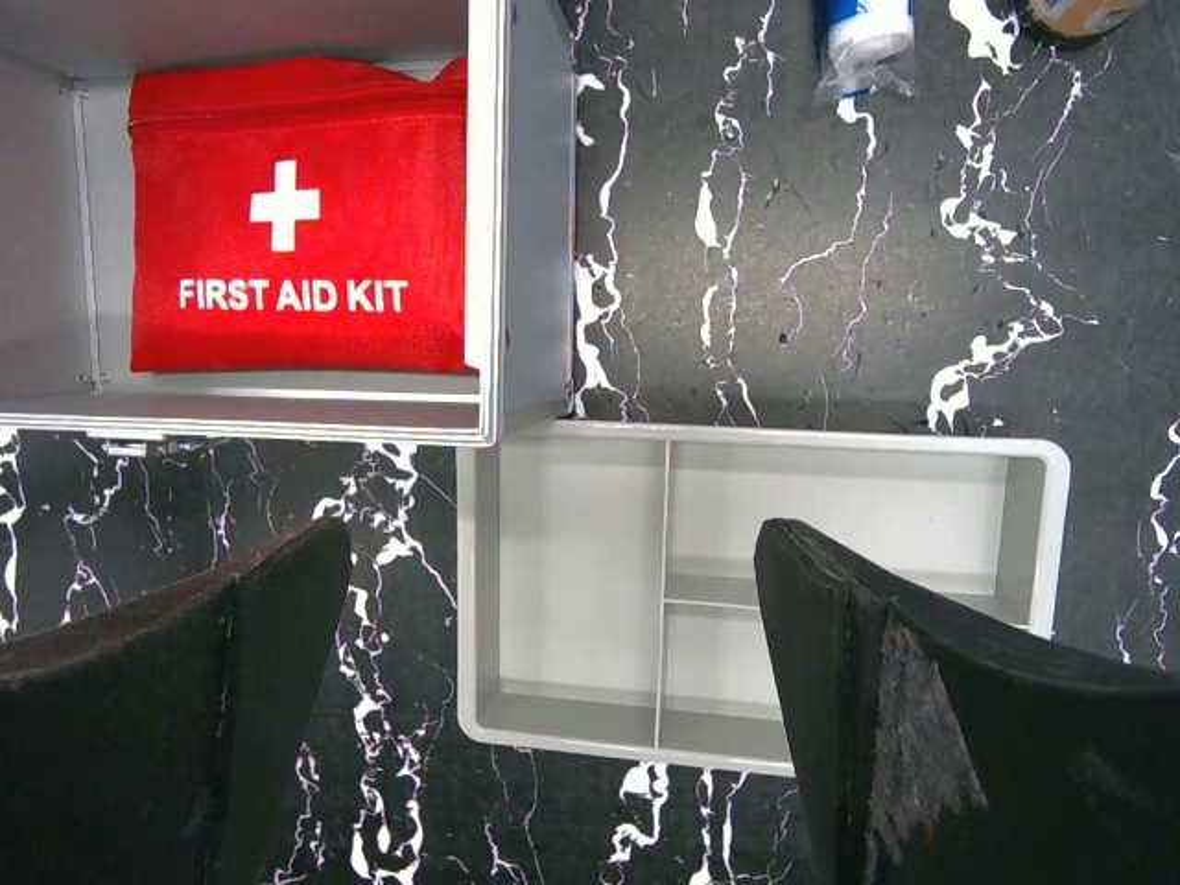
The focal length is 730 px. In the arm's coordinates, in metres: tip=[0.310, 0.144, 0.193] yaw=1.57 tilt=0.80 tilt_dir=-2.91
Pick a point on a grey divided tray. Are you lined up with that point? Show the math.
Grey divided tray: at (613, 640)
Where the gripper would land if lowered vertically: (651, 446)
Gap right in the picture ≈ -0.017 m
Gap up in the picture ≈ -0.091 m
Picture right, in the arm's axes = (cos(yaw), sin(yaw)) = (cos(1.57), sin(1.57)) = (0.001, 1.000)
Picture up, in the arm's axes = (-sin(yaw), cos(yaw)) = (-1.000, 0.001)
Move = gap right · picture right + gap up · picture up = -0.017 · (0.001, 1.000) + (-0.091) · (-1.000, 0.001) = (0.091, -0.017) m
Goal = tip + move = (0.310, 0.144) + (0.091, -0.017) = (0.401, 0.127) m
Distance to move = √(0.091² + (-0.017)²) = 0.093 m
Lined up (within 0.02 m)? 0.093 ≥ 0.02, so no
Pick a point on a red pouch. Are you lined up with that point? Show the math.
Red pouch: at (301, 185)
Where the gripper would land if lowered vertically: (651, 446)
Gap right in the picture ≈ -0.140 m
Gap up in the picture ≈ 0.108 m
Picture right, in the arm's axes = (cos(yaw), sin(yaw)) = (cos(1.57), sin(1.57)) = (0.001, 1.000)
Picture up, in the arm's axes = (-sin(yaw), cos(yaw)) = (-1.000, 0.001)
Move = gap right · picture right + gap up · picture up = -0.140 · (0.001, 1.000) + 0.108 · (-1.000, 0.001) = (-0.108, -0.140) m
Goal = tip + move = (0.310, 0.144) + (-0.108, -0.140) = (0.202, 0.004) m
Distance to move = √((-0.108)² + (-0.140)²) = 0.177 m
Lined up (within 0.02 m)? 0.177 ≥ 0.02, so no
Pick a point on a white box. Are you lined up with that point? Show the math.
White box: at (70, 54)
Where the gripper would land if lowered vertically: (651, 446)
Gap right in the picture ≈ -0.256 m
Gap up in the picture ≈ 0.171 m
Picture right, in the arm's axes = (cos(yaw), sin(yaw)) = (cos(1.57), sin(1.57)) = (0.001, 1.000)
Picture up, in the arm's axes = (-sin(yaw), cos(yaw)) = (-1.000, 0.001)
Move = gap right · picture right + gap up · picture up = -0.256 · (0.001, 1.000) + 0.171 · (-1.000, 0.001) = (-0.171, -0.256) m
Goal = tip + move = (0.310, 0.144) + (-0.171, -0.256) = (0.139, -0.112) m
Distance to move = √((-0.171)² + (-0.256)²) = 0.308 m
Lined up (within 0.02 m)? 0.308 ≥ 0.02, so no
